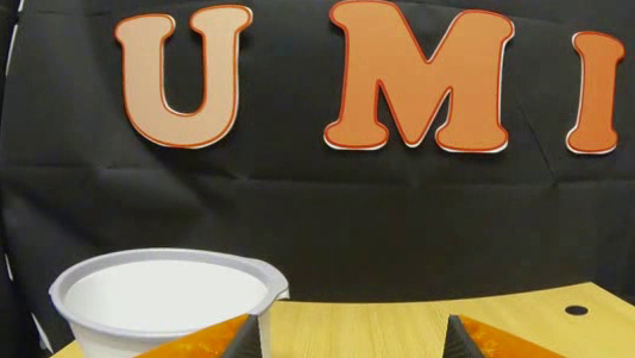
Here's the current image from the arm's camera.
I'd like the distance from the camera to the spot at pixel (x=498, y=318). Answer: approximately 0.656 meters
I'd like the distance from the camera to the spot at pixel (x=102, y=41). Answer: approximately 0.682 meters
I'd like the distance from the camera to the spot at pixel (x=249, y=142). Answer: approximately 0.715 meters
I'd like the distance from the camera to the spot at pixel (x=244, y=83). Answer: approximately 0.689 meters
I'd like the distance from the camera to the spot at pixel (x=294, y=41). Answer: approximately 0.663 meters
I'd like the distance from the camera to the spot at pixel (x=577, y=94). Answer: approximately 0.630 meters
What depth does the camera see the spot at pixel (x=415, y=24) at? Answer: approximately 0.638 meters
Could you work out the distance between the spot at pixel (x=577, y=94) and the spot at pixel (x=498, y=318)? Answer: approximately 0.544 meters
